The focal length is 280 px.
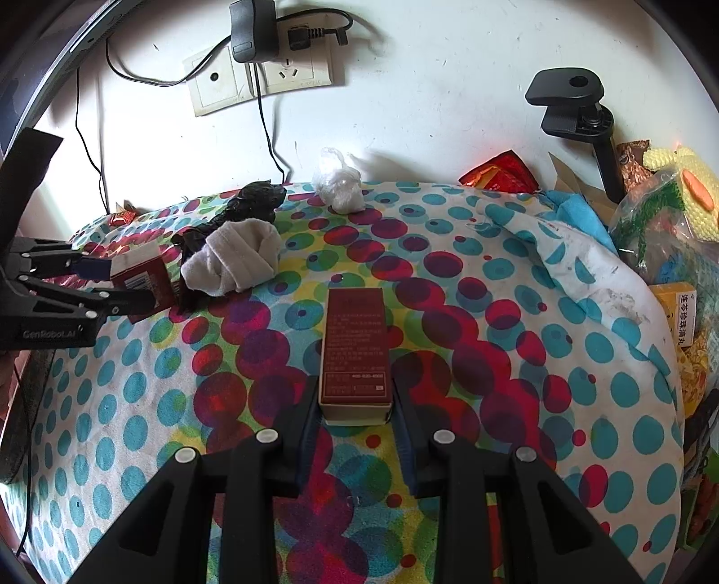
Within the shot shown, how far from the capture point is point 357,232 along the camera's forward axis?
22.1cm

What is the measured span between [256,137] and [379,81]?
151 millimetres

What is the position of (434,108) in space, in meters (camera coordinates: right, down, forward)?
(0.081, -0.204, 0.215)

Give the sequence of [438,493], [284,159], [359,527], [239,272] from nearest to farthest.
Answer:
1. [438,493]
2. [359,527]
3. [239,272]
4. [284,159]

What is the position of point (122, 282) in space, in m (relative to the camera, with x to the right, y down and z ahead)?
(-0.149, -0.018, 0.131)

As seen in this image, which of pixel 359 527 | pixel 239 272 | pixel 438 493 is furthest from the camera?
pixel 239 272

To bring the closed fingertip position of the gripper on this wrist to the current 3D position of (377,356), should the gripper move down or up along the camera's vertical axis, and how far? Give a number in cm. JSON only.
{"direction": "up", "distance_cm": 1.8}

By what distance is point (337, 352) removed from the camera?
11.3 centimetres

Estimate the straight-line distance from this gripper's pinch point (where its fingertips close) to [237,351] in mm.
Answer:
77

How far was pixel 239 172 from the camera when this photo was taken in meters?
0.295

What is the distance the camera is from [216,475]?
0.062 metres

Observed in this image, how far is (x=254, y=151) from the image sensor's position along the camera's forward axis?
0.272 meters

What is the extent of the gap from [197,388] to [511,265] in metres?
0.226

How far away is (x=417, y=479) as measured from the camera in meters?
0.066

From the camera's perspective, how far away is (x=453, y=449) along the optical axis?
7.1cm

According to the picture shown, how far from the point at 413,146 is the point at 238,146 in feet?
0.667

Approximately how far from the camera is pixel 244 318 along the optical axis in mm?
171

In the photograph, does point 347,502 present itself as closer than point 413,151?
Yes

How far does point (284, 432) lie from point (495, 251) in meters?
0.193

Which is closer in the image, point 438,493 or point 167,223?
point 438,493

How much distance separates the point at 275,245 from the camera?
17.7 centimetres

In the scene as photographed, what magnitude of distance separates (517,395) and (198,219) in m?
0.348

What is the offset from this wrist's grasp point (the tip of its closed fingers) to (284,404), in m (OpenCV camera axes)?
(-0.036, 0.011, 0.002)

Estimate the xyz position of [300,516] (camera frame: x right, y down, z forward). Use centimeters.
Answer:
(-2.3, 8.9, 9.4)

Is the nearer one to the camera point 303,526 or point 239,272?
point 303,526

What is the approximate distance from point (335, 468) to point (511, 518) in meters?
0.079

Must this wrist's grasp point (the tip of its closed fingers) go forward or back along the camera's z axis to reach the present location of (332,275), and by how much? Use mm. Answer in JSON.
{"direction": "forward", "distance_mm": 60}
